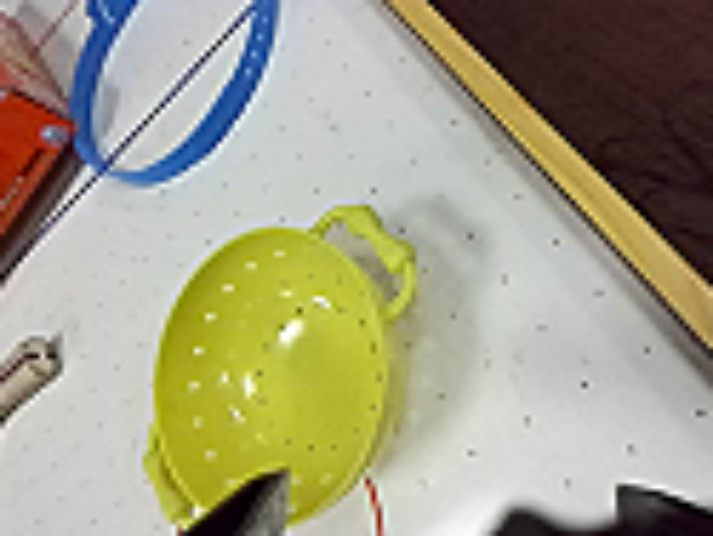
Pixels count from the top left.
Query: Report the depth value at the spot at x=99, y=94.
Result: About 43.5 cm from the camera.
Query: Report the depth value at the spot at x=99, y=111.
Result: About 42.8 cm from the camera.
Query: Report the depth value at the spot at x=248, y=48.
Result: About 31.6 cm from the camera.
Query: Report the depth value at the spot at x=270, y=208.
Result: About 29.3 cm from the camera.
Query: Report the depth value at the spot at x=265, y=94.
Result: About 31.8 cm from the camera.
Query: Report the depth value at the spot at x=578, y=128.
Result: About 98.6 cm from the camera.
